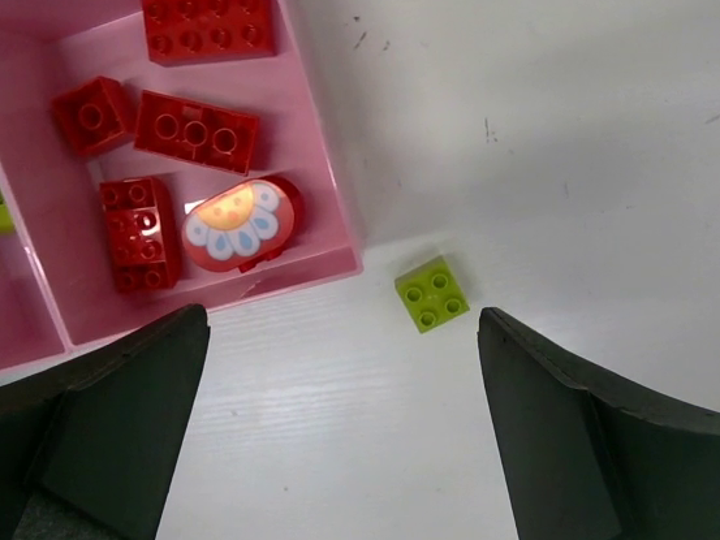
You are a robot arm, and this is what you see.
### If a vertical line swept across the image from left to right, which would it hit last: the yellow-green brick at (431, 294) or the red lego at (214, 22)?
The yellow-green brick.

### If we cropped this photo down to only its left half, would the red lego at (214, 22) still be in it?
Yes.

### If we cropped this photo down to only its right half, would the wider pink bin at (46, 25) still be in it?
No.

